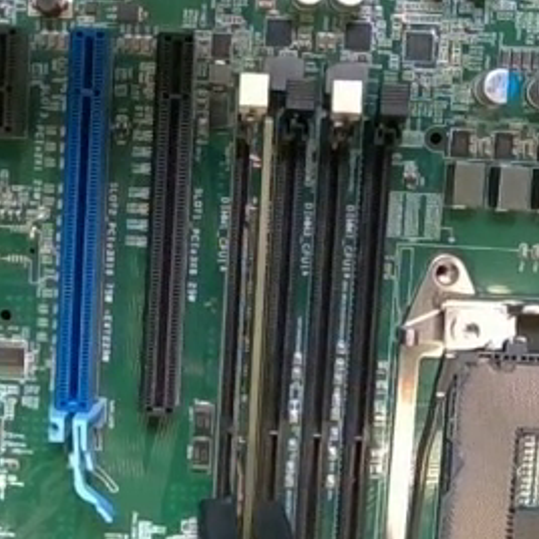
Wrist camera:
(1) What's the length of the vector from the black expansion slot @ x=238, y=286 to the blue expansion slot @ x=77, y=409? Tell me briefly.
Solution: Around 49 mm, point to point.
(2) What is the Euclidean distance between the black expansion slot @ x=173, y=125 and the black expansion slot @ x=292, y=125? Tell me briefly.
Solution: Roughly 29 mm.
